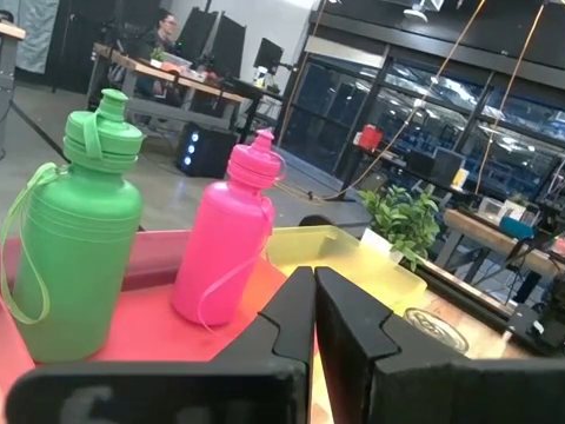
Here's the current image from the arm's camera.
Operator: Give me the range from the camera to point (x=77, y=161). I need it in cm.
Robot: 23.6 centimeters.
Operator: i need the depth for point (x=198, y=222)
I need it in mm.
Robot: 371 millimeters.
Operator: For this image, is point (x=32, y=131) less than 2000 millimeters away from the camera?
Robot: No.
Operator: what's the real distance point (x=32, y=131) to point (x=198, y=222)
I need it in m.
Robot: 3.755 meters.
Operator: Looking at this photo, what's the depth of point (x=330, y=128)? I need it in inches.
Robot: 209.7 inches.
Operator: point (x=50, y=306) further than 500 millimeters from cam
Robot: No.
